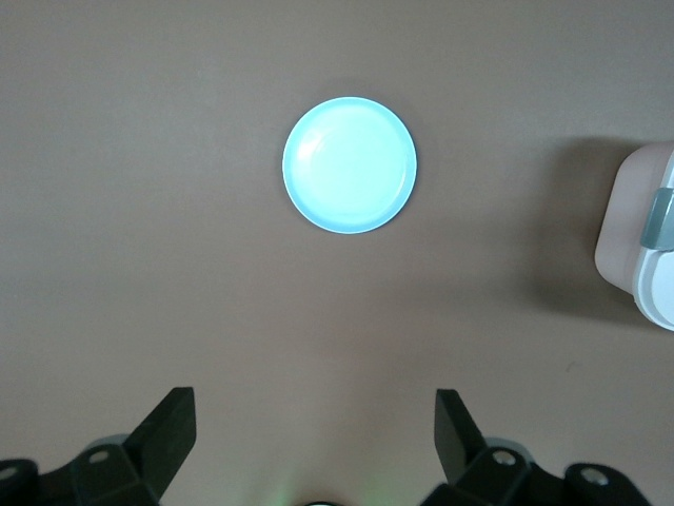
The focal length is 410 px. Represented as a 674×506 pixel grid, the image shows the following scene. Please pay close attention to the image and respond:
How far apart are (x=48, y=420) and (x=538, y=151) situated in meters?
0.889

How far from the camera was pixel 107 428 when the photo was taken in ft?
2.251

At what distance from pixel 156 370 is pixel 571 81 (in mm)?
749

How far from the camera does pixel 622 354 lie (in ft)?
2.017

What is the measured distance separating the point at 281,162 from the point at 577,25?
43.2 centimetres

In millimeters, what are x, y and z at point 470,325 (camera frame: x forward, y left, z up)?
(618, -197, -103)

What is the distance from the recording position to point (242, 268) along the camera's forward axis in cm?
61.8

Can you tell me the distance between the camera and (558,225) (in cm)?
58.2

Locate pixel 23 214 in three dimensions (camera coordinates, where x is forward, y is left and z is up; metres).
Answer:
(0.618, 0.484, 0.066)

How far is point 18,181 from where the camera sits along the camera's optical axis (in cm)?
60.8

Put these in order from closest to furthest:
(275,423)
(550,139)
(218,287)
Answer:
(550,139), (218,287), (275,423)

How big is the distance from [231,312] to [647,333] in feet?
2.069

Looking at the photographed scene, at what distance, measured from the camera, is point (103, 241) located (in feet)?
2.037

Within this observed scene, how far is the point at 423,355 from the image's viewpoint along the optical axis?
631mm

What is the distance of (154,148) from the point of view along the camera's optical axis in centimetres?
58.9

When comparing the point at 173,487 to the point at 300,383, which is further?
the point at 173,487

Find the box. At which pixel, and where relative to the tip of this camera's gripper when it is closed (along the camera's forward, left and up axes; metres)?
(645, 248), offset (0.277, -0.343, 0.072)
